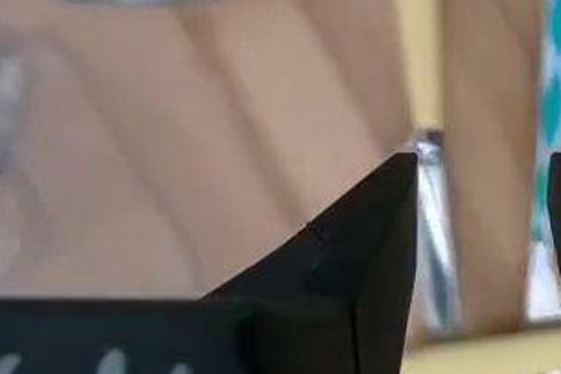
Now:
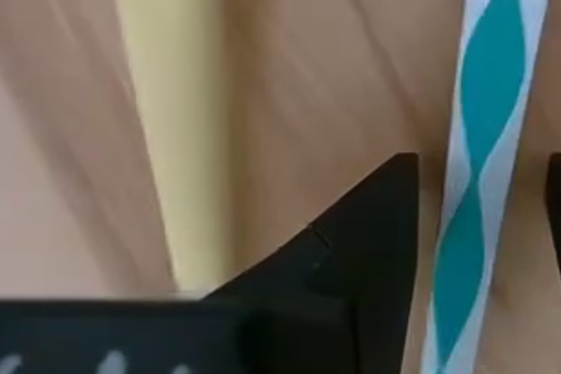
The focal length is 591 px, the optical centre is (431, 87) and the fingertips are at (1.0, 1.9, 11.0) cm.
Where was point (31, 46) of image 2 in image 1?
[339, 33]
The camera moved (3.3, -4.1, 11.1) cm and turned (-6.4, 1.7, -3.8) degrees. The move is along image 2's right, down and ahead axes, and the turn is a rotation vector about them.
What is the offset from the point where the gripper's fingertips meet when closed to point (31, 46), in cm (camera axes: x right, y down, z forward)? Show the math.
In image 1: (339, 33)
Lens distortion: small
Without the rotation = (339, 33) rotated by (6.4, -1.7, 3.8) degrees = (325, -42)
Parallax in x = 325 − 31 = 294 px
Pixels from centre = 325 − 431 = -106 px
Depth = (focal length × move right − pixels from centre × move ahead) ÷ parallax = (591 × 3.3 − (-106) × 11.1) ÷ 294 = (1950.3 − (-1176.6)) ÷ 294 = 3126.9 ÷ 294 = 10.6 cm
Right of the camera = (x − centre x) × depth ÷ focal length = (31 − 431) × 10.6 ÷ 591 = -7.2 cm
Down from the camera = (y − centre y) × depth ÷ focal length = (46 − 87) × 10.6 ÷ 591 = -0.7 cm
From the fingertips = (right, down, depth) − fingertips = (-7.2, -0.7, 10.6) − (1.0, 1.9, 11.0) = (-8.2, -2.6, -0.4) cm
Would closing now pinch that exact spot? no
